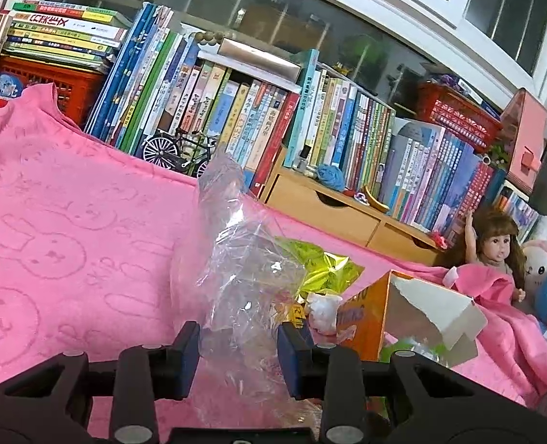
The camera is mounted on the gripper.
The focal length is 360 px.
the spot at pixel (321, 224) observed depth - 72.5 cm
the spot at pixel (451, 35) distance from lens - 76.1 cm
the spot at pixel (21, 114) depth estimate - 46.3 cm
the spot at pixel (456, 339) observed depth - 27.7 cm
farther from camera (the spot at pixel (12, 213) vs the spot at pixel (453, 274)) - the spot at pixel (453, 274)
the spot at pixel (515, 57) depth estimate - 90.3 cm
line length the spot at pixel (21, 114) to the spot at pixel (321, 224) - 59.6 cm
